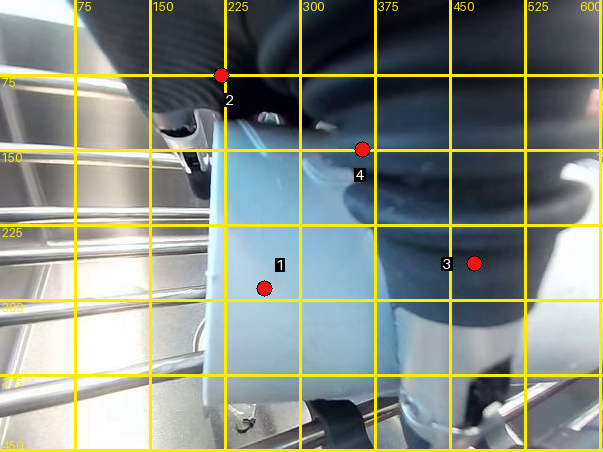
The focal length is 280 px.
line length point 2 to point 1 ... 5.2 cm.
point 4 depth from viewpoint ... 5.8 cm.
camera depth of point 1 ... 7.0 cm.
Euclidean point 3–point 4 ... 3.2 cm.
